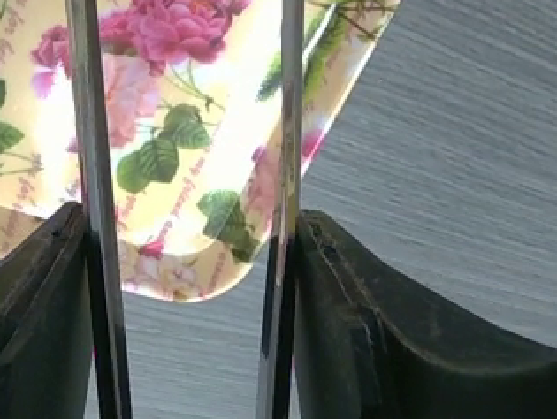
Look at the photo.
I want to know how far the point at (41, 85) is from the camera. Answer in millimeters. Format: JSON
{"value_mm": 206}
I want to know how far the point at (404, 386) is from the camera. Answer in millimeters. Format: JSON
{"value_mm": 71}
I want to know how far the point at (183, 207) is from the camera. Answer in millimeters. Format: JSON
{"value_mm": 244}
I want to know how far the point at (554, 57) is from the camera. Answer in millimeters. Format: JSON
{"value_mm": 264}
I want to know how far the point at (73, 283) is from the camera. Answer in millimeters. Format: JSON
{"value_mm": 115}
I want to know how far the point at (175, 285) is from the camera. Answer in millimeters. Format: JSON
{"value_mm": 247}
